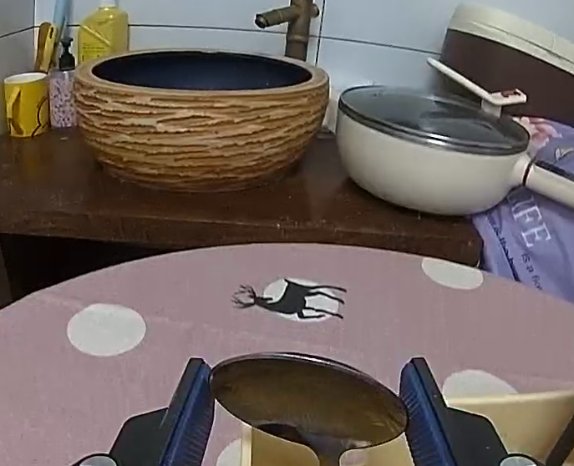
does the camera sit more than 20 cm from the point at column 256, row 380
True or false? false
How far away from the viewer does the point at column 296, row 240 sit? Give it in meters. about 0.624 m
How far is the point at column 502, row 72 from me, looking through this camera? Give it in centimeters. about 76.9 cm
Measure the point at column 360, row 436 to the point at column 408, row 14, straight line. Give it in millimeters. about 985 mm
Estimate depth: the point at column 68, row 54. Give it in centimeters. about 82.7 cm
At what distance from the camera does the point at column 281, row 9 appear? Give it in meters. about 0.826 m
